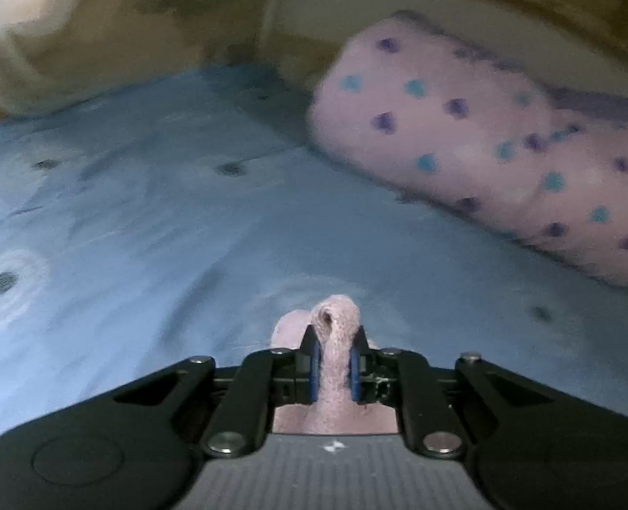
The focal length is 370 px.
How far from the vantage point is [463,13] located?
0.98 metres

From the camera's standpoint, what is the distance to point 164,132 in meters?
0.73

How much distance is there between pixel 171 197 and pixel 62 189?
189mm

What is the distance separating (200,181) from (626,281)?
3.114 ft

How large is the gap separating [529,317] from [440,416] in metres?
0.55

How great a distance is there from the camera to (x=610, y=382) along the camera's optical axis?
403 millimetres

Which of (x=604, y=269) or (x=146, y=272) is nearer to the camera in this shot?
(x=146, y=272)

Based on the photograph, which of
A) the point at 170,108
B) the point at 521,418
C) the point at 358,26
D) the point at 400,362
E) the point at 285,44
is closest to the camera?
the point at 521,418

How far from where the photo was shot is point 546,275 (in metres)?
0.64

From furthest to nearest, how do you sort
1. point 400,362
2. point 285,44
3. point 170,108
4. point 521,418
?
point 285,44, point 170,108, point 400,362, point 521,418

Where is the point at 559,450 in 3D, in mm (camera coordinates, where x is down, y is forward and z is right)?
(37, 49, 45)

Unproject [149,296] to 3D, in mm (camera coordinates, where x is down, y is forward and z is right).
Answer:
(45, 364, -177)

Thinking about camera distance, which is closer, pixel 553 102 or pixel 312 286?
pixel 312 286

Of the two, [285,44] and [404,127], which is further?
[285,44]

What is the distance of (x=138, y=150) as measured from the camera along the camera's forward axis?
0.64 m

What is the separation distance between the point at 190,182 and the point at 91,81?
1.692 feet

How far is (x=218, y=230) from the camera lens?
493 millimetres

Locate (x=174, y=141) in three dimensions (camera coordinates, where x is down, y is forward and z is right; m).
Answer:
(-0.239, 0.711, -0.297)

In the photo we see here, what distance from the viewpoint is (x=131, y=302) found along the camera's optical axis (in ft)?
1.15

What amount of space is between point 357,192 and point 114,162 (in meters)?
0.47

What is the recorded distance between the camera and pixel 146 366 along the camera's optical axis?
0.29 metres

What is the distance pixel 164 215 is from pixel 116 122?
1.287 ft

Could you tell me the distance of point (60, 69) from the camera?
62.6 centimetres
